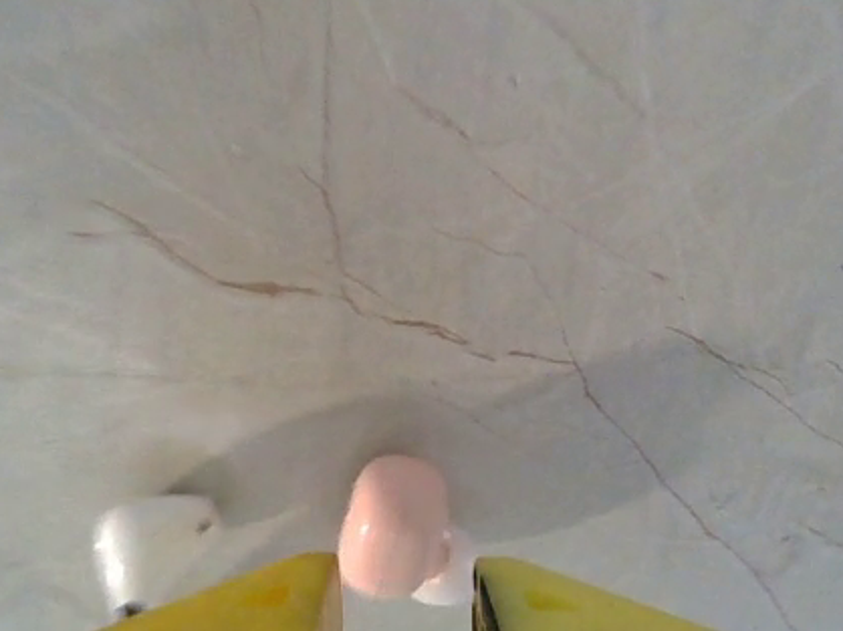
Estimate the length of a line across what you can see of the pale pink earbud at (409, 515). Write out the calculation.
Real size ≈ 2.0 cm
Endpoints: (401, 598), (416, 458)
Size in the image = √((416 − 401)² + (598 − 458)²) = 141 px
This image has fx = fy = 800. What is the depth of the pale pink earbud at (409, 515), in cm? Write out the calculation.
Distance from the camera = focal length × real size / size in the image = 800 × 2.0 / 141 = 11.3 cm
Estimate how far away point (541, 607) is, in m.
0.076
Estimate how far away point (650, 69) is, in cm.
10.0
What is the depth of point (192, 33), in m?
0.091
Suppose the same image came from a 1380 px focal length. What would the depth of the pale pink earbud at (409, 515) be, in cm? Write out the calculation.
Distance from the camera = focal length × real size / size in the image = 1380 × 2.0 / 141 = 19.6 cm
